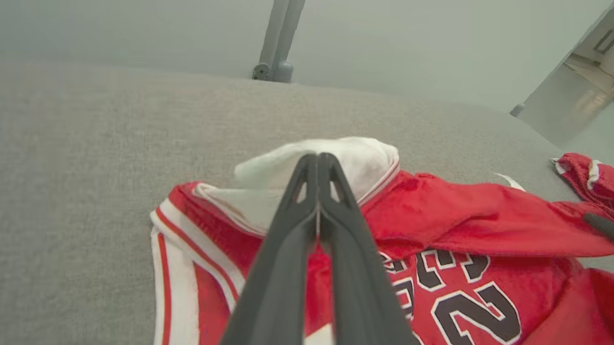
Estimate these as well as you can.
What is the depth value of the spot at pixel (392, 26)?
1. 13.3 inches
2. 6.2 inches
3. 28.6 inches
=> 3
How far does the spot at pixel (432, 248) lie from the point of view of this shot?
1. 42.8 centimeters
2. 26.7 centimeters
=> 2
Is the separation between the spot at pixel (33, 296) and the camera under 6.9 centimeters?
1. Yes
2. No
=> 2
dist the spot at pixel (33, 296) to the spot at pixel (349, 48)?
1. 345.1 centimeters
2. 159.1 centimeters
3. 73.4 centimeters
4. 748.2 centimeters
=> 3
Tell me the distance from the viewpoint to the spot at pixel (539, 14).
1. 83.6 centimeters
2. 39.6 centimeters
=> 1
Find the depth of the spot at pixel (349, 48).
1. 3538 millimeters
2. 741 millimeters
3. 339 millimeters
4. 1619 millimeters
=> 2
